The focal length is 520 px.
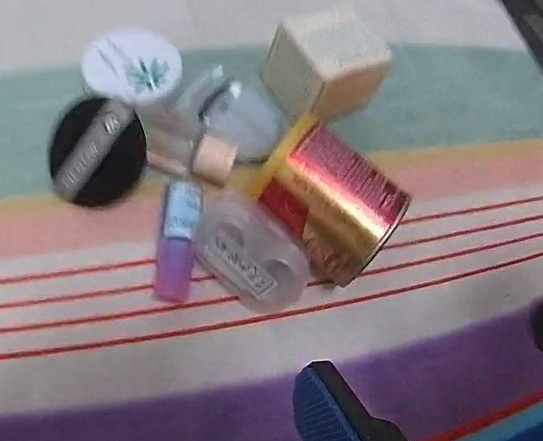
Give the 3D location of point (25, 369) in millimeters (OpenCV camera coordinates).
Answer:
(-107, 68, 204)

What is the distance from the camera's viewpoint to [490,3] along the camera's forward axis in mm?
418

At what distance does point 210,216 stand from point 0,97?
5.75 inches

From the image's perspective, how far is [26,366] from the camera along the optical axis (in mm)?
204

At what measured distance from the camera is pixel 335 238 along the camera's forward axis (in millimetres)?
224

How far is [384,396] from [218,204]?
12.5cm

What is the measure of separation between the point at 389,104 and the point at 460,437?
20.1cm

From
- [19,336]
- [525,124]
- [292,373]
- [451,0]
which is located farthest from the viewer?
[451,0]

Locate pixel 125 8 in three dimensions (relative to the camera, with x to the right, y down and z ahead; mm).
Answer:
(-88, -140, 308)

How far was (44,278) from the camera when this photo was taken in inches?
8.79

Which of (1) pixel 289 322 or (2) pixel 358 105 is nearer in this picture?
(1) pixel 289 322

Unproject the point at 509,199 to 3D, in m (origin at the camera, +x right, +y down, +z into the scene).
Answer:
(0.162, -0.014, 0.319)

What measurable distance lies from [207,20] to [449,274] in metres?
0.215

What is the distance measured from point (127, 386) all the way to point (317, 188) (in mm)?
120

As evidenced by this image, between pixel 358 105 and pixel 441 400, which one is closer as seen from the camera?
pixel 441 400

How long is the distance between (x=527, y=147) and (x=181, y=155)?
25.7 cm

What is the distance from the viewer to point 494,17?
0.410m

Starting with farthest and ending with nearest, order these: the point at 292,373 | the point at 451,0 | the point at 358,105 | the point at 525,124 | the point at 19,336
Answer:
the point at 451,0, the point at 525,124, the point at 358,105, the point at 292,373, the point at 19,336

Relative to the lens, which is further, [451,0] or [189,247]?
[451,0]

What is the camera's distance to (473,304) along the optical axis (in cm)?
27.9

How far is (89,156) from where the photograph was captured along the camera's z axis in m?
0.230

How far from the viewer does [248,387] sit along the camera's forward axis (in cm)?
22.8

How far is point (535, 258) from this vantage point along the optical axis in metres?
0.305
